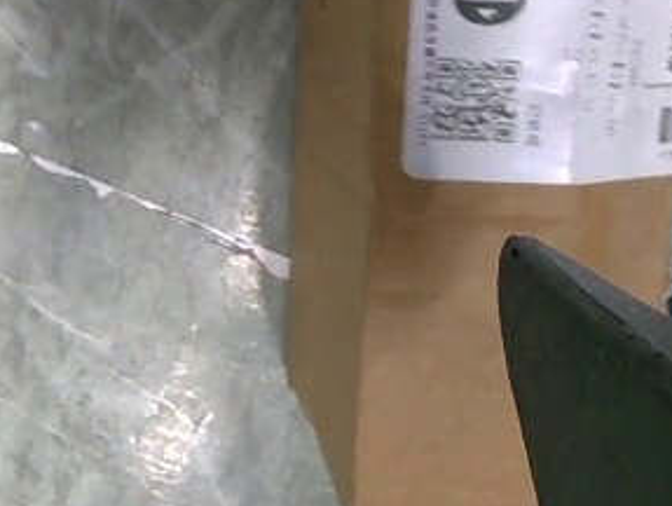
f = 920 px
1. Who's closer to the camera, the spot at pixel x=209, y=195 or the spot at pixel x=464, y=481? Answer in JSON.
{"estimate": "spot at pixel x=464, y=481"}
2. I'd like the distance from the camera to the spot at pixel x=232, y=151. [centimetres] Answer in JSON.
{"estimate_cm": 24.8}
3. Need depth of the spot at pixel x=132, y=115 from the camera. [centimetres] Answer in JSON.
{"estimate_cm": 23.9}
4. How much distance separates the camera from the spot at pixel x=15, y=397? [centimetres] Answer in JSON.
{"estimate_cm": 25.7}
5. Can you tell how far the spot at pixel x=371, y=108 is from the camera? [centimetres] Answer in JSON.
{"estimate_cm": 17.6}
